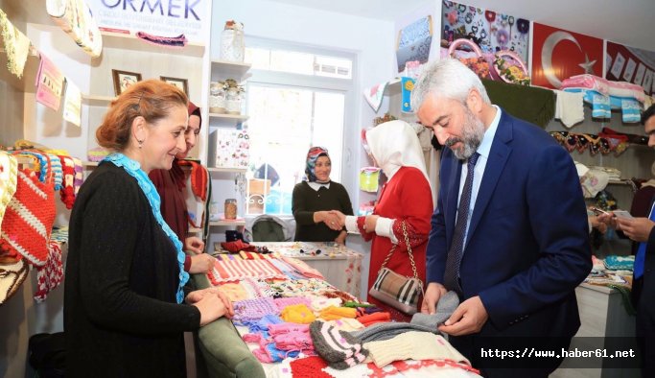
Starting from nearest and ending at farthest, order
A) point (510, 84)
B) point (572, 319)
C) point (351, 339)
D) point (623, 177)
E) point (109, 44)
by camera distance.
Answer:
point (351, 339), point (572, 319), point (109, 44), point (510, 84), point (623, 177)

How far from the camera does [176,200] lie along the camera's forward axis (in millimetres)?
2344

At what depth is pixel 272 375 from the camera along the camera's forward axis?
47.4 inches

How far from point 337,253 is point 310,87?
2.35m

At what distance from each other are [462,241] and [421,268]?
3.94 feet

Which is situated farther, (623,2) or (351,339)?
(623,2)

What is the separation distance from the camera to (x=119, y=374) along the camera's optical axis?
4.20ft

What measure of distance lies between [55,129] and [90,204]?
9.08 ft

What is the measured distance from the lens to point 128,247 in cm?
118

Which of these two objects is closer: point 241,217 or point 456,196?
point 456,196

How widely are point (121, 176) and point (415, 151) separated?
6.98ft

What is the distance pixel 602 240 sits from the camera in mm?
4879

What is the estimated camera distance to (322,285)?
2.09m

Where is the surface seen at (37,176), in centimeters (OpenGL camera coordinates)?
(-128, 6, -199)

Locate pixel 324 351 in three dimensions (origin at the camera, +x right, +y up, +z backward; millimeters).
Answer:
(-8, -454, -1253)

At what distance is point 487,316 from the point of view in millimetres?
1486

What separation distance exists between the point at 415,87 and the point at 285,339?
1008mm

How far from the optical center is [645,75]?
5965 millimetres

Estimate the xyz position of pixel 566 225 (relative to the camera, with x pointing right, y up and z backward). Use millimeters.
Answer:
(740, -114, -1391)

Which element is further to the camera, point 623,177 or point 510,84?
point 623,177

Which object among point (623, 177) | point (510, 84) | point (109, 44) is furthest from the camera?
point (623, 177)

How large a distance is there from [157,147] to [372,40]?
4.42 meters

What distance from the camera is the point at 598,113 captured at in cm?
475
